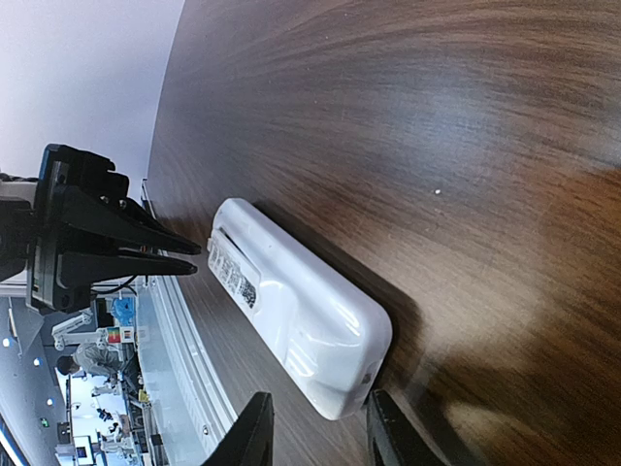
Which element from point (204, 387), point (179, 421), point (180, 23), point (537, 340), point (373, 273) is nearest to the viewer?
point (537, 340)

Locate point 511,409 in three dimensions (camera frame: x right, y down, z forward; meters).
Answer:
(0.052, 0.047, 0.067)

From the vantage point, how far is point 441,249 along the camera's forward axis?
9.0cm

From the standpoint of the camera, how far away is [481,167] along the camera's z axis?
0.079 metres

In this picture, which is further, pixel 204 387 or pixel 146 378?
pixel 146 378

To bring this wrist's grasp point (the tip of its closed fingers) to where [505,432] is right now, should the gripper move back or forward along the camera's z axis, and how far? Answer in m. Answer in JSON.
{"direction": "back", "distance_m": 0.025}

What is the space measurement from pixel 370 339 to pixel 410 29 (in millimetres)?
104

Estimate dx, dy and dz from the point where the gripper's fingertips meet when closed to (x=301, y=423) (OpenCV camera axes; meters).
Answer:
(-0.009, 0.042, 0.054)

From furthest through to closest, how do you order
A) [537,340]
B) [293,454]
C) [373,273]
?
1. [293,454]
2. [373,273]
3. [537,340]

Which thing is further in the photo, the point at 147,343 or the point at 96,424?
the point at 96,424

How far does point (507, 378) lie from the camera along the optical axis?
69 mm

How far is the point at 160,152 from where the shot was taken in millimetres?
507

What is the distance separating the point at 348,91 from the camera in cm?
12.4

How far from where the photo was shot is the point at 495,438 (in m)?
0.069

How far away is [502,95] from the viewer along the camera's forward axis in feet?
0.239

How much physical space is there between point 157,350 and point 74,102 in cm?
53.8

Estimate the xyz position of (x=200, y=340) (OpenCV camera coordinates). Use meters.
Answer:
(-0.107, 0.102, 0.285)

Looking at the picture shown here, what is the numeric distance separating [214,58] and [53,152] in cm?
19.3

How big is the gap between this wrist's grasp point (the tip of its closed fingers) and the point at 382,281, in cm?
4.6

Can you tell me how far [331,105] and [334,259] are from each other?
0.064 metres

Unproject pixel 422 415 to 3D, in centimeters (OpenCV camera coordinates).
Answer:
(3.4, 5.9, 9.0)

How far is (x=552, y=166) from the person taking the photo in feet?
0.207

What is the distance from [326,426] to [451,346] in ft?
0.256

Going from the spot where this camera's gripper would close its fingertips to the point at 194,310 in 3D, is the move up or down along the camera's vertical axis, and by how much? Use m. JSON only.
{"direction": "down", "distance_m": 0.022}

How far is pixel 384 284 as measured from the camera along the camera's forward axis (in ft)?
0.352

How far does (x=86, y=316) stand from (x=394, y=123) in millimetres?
1487
